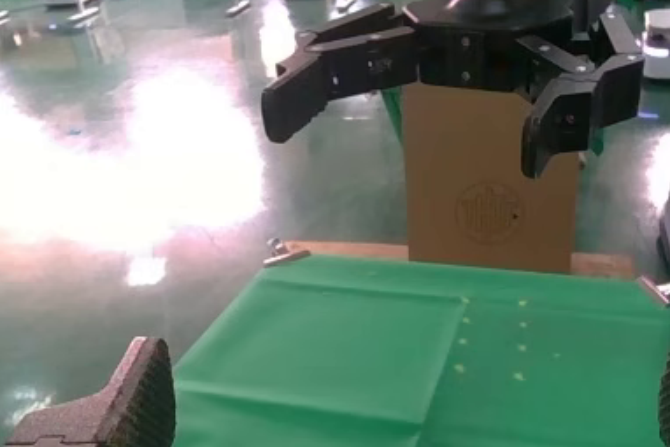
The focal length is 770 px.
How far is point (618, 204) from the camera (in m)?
2.80
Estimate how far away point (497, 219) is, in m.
1.80
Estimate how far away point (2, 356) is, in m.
2.12
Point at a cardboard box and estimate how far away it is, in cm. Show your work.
Location: (491, 218)
Edges: (406, 171), (577, 185)
Size in the image = sqrt((577 - 406)**2 + (185 - 171)**2) = 172 px
True size ~ 38.9 cm
Depth = focal length * true size / size in the image = 770 * 38.9 / 172 = 174.1 cm
